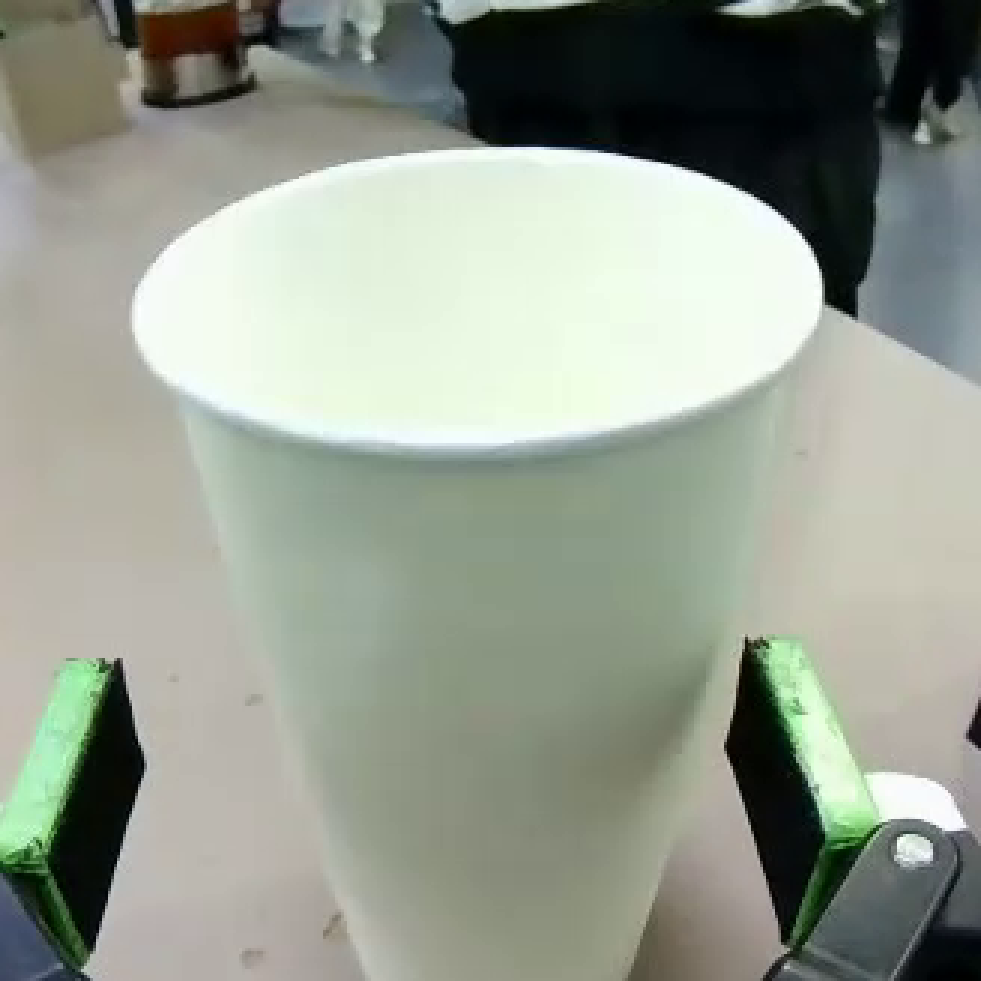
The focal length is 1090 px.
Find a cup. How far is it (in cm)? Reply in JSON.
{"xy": [489, 584], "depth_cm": 11.5}
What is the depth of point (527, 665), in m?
0.122
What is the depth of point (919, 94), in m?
3.443
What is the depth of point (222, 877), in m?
0.241
